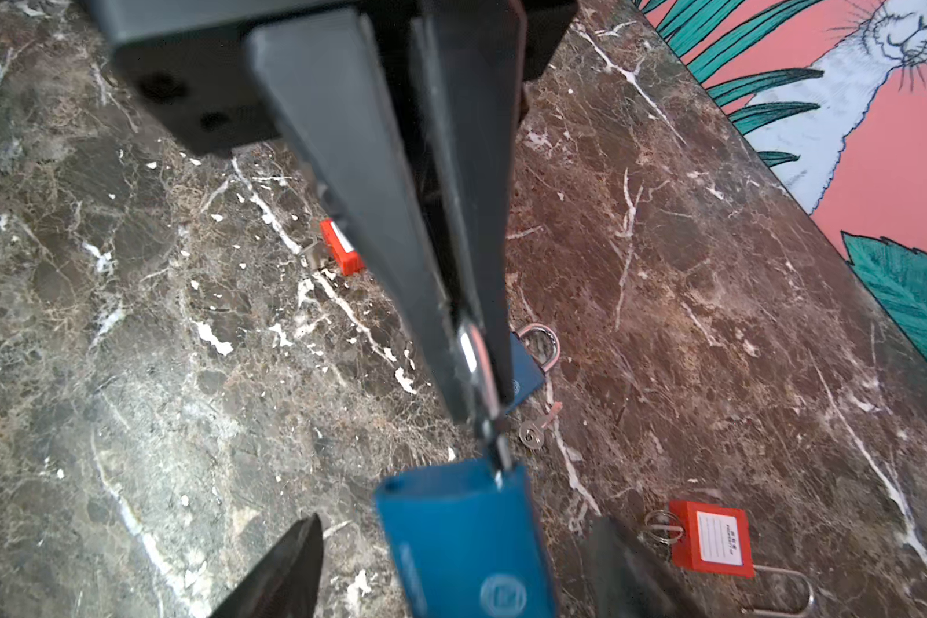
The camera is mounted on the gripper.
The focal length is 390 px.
Assuming the blue padlock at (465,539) and the lock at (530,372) were identical in real size, which would cover more pixels, the lock or the blue padlock?
the blue padlock
If a portrait-mode effect kept the foreground crisp and blurred the background, which of the lock or the blue padlock would end up blurrier?
the lock
